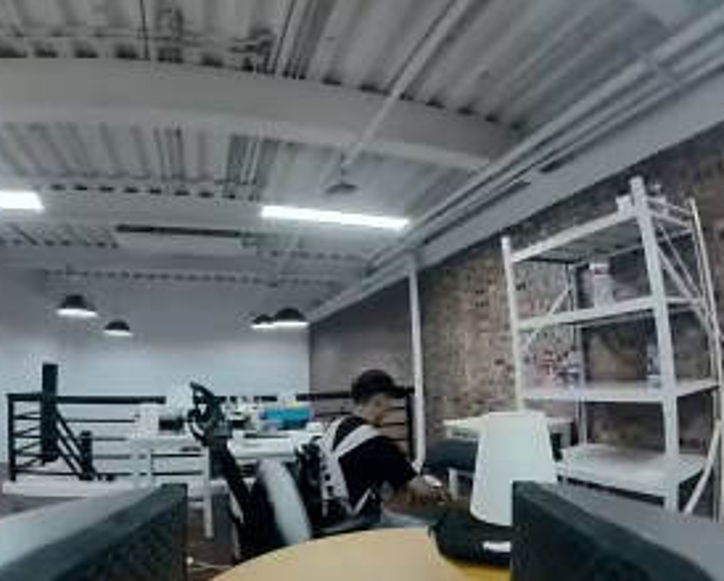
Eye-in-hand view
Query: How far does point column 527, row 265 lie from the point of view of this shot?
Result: 299.7 cm
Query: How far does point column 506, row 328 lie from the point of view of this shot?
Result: 317.4 cm
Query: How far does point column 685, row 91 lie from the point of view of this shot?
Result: 174.6 cm
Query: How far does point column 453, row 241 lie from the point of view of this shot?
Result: 390.6 cm
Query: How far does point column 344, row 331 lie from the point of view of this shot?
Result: 580.0 cm
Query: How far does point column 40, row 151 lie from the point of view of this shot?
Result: 249.3 cm
